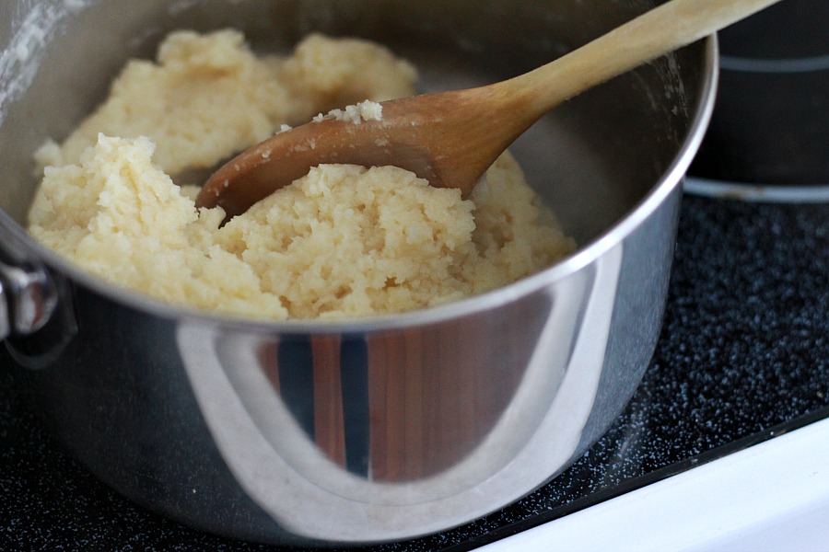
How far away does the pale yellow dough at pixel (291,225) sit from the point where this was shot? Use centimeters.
38.6 cm
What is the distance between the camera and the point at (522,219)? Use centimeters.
40.4 cm
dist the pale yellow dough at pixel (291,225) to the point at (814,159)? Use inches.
6.8 in
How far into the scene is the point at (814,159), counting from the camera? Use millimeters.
431 mm
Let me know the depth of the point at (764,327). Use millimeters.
403 mm
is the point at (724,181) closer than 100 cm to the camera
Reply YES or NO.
YES
